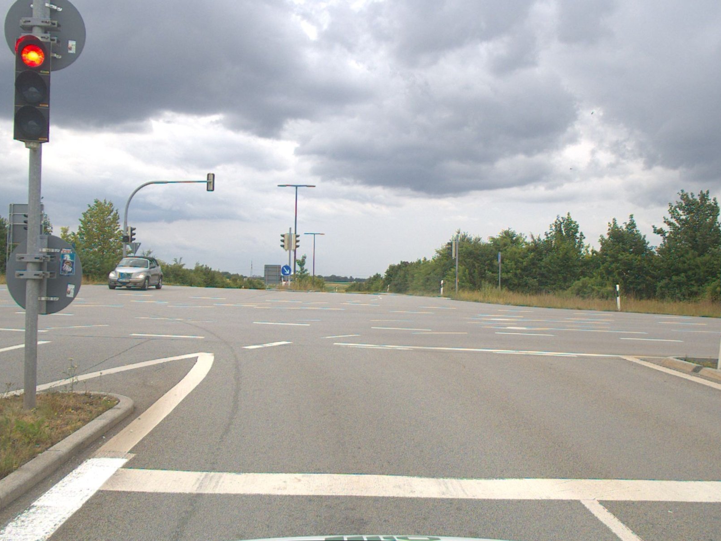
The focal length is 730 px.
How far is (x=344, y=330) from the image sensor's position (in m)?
16.9

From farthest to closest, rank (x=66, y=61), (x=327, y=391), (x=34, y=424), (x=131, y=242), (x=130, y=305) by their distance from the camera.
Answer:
(x=131, y=242)
(x=130, y=305)
(x=327, y=391)
(x=66, y=61)
(x=34, y=424)

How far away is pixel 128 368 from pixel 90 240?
41474mm

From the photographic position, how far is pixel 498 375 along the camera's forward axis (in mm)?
10756

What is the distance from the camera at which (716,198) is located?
4356 centimetres

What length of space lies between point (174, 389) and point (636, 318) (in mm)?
20542

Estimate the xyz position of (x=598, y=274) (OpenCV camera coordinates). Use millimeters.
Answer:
(14846, 247, 45842)

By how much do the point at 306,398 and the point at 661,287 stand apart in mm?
38556

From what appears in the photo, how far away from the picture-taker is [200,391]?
8547 millimetres

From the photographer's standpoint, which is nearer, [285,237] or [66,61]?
[66,61]

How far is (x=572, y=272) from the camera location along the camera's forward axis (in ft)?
151

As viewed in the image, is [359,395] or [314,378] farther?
[314,378]

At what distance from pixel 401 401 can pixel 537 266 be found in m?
40.7

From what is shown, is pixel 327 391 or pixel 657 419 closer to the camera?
pixel 657 419

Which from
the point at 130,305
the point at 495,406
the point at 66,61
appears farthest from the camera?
the point at 130,305

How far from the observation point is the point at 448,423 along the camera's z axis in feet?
23.9

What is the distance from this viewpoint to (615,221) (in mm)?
45563

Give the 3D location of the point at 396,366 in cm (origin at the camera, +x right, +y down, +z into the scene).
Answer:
(57, 142, 1133)

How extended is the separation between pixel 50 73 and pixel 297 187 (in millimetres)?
42434

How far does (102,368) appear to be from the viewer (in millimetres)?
10005

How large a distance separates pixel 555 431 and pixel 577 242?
143 ft

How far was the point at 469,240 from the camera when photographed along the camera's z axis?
199 feet

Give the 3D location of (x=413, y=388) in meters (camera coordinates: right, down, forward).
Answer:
(0.68, 1.44, 9.31)
